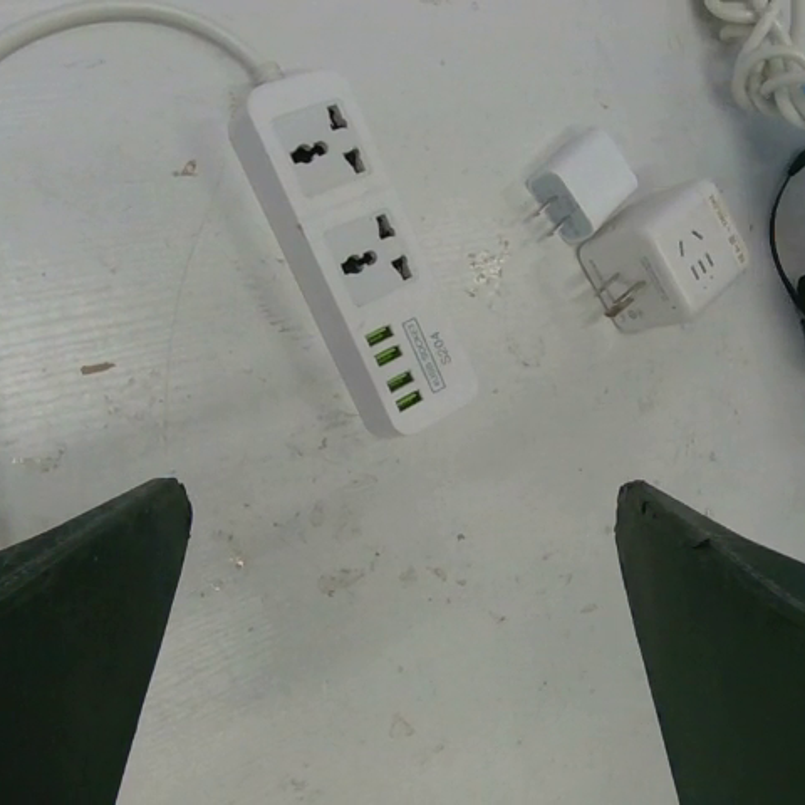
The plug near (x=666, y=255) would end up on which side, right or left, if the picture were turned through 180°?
left
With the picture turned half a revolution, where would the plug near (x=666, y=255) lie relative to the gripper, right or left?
left
